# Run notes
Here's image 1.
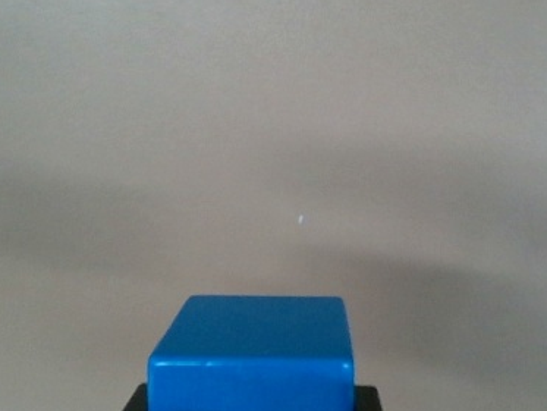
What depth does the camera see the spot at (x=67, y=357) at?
36.6 cm
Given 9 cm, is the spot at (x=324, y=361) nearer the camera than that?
No
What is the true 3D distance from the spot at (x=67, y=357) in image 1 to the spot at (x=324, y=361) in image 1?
28.2 cm
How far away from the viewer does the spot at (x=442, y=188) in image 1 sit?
32.1 cm
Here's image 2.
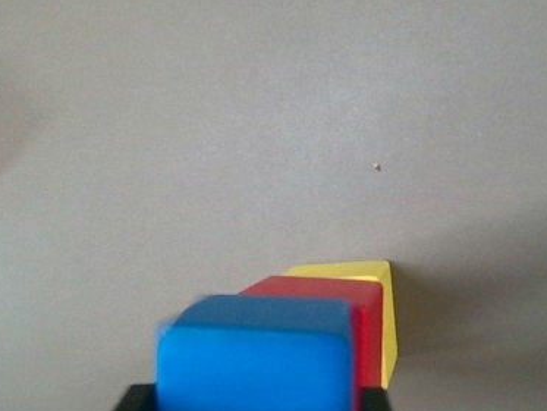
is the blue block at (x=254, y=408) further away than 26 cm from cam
No
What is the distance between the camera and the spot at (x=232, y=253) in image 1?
34.0 cm
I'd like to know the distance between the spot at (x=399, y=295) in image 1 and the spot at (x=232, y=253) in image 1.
10.4 cm
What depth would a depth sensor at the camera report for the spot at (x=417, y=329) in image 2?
27.9 cm
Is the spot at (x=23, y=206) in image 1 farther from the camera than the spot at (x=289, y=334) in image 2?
Yes
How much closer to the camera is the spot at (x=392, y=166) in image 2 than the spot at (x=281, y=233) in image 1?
5.6 cm
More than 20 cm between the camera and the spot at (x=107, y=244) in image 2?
Yes
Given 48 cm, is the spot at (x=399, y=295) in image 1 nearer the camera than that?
Yes
